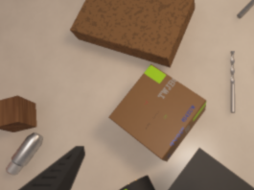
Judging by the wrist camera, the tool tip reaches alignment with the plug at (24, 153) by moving down.
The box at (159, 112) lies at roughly 0.213 m from the camera.
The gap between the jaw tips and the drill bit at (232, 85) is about 0.140 m.
